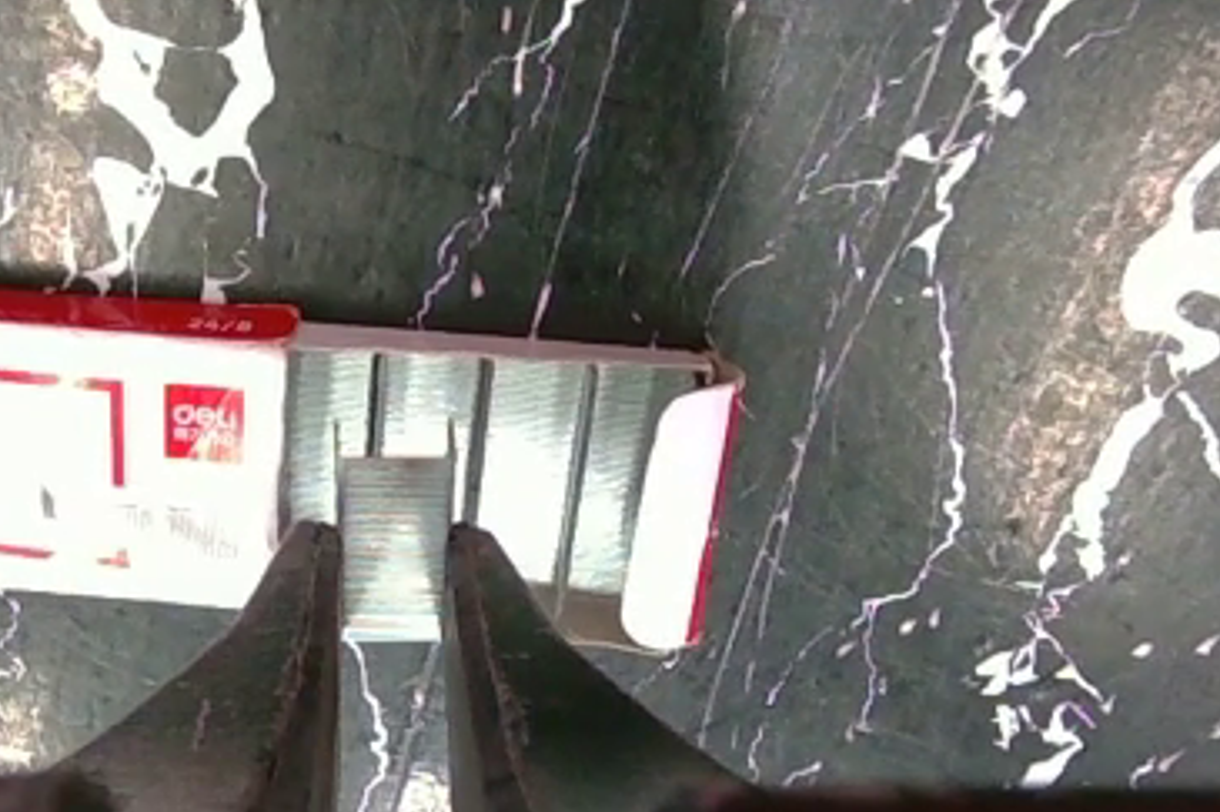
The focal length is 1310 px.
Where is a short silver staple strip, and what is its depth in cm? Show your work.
Location: (399, 512)
Edge pixels: (396, 456), (396, 639)
Span in the image = 639 - 456 = 183 px
Physical span ≈ 2.0 cm
Depth = focal length × physical span / span in the image = 1310 × 2.0 / 183 = 14.3 cm
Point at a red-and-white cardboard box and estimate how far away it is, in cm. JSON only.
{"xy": [21, 459], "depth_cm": 16.7}
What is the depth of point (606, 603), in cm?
17.7
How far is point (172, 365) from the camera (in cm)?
16.0
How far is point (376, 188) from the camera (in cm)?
16.1
